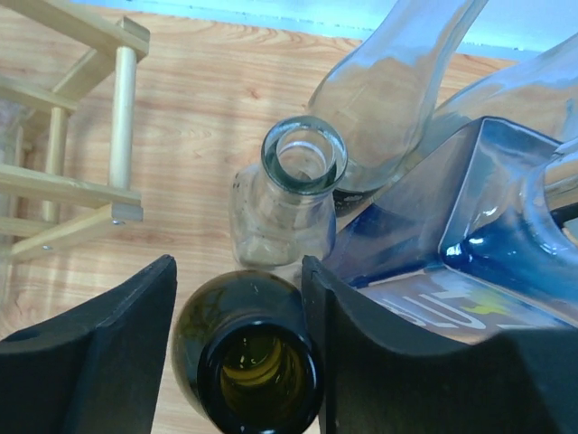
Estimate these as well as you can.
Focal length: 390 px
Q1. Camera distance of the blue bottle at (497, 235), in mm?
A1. Around 112mm.

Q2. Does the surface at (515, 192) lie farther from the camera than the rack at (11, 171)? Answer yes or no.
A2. No.

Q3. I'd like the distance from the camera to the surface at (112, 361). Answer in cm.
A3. Around 8.0cm.

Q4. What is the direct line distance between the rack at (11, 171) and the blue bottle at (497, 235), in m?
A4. Around 0.195m.

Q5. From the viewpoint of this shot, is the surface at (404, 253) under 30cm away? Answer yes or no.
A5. Yes.

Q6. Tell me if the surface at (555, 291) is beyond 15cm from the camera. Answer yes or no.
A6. No.

